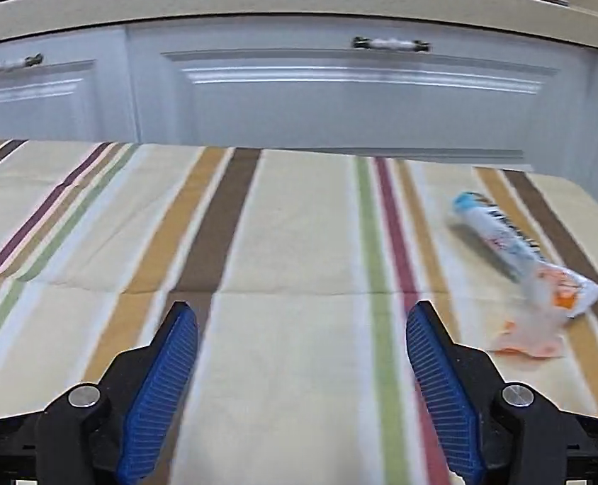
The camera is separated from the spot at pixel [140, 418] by 7.9 cm.
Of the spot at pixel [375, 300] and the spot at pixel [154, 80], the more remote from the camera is the spot at pixel [154, 80].
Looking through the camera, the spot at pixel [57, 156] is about 43.0 cm away.
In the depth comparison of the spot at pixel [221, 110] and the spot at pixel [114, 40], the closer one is the spot at pixel [114, 40].
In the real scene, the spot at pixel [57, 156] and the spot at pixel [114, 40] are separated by 22.2 cm, point to point.
